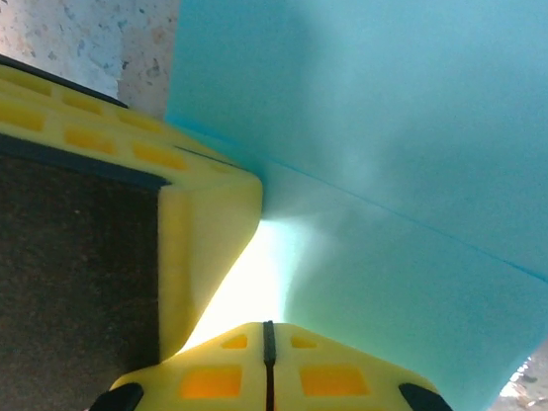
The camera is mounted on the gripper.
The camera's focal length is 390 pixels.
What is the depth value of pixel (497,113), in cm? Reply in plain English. From the lens, pixel (497,113) is about 6.6 centimeters away.
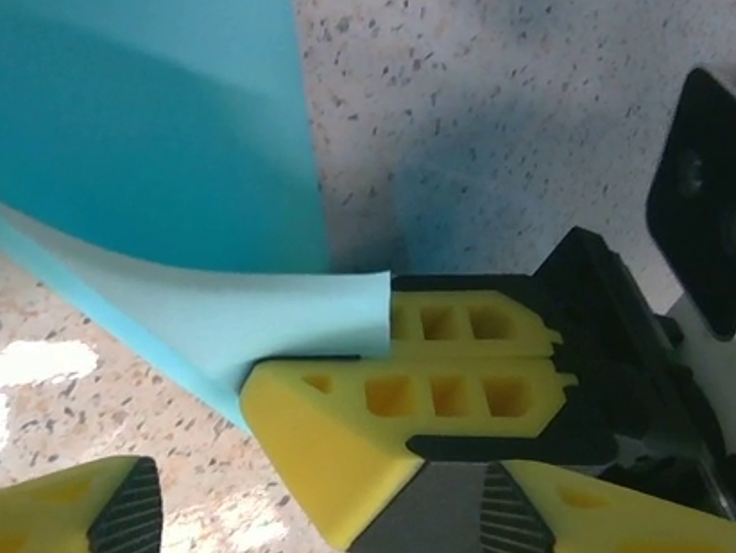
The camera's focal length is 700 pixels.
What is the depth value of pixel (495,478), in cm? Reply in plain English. From the lens, pixel (495,478) is about 9.0 centimeters away.
